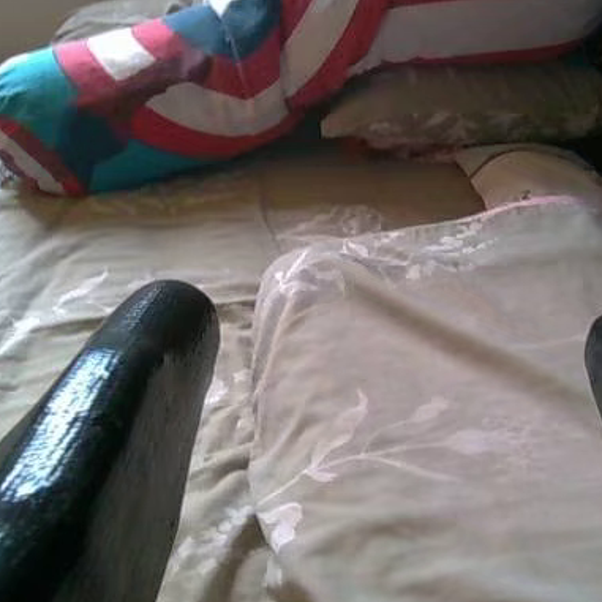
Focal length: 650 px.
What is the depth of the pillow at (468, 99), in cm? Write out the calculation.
Real span ~ 10.3 cm
Edges: (467, 67), (470, 145)
Apparent span = sqrt((470 - 467)**2 + (145 - 67)**2) = 78 px
Distance = focal length * real span / apparent span = 650 * 10.3 / 78 = 85.8 cm
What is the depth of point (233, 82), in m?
0.825
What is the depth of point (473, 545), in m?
0.358
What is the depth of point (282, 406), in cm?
48.0
